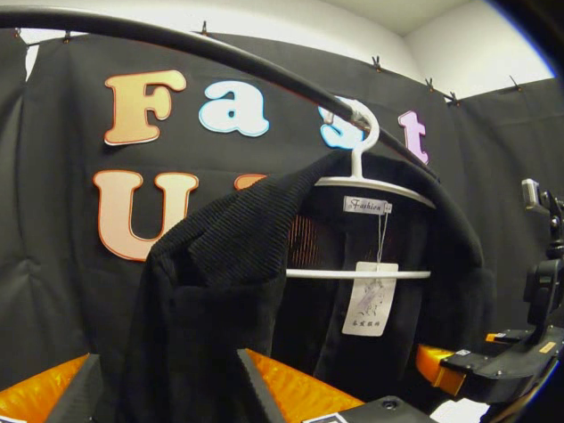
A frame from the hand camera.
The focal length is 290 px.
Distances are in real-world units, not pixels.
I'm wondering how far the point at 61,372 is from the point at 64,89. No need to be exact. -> That's roughly 108 centimetres.
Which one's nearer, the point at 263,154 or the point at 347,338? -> It's the point at 347,338.
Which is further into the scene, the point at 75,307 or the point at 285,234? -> The point at 75,307 is the more distant one.
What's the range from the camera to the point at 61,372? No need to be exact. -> About 8 centimetres from the camera.
